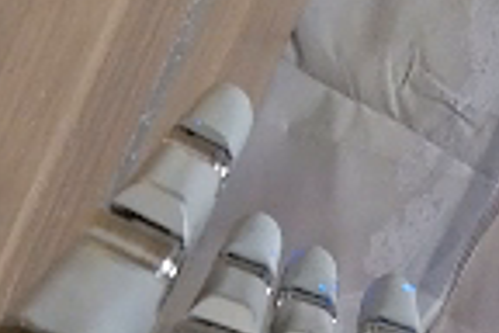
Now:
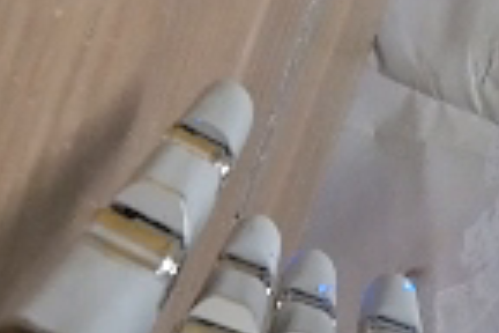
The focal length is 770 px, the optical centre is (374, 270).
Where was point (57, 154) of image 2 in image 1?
out of view
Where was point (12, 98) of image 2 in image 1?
out of view
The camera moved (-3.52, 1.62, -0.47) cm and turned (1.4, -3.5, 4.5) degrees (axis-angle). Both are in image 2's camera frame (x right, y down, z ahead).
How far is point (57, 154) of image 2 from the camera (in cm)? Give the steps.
Same point in image 1: out of view, so can't triangulate
Estimated depth ≈ 15.8 cm
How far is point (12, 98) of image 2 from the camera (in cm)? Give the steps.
Same point in image 1: out of view, so can't triangulate
Estimated depth ≈ 13.4 cm
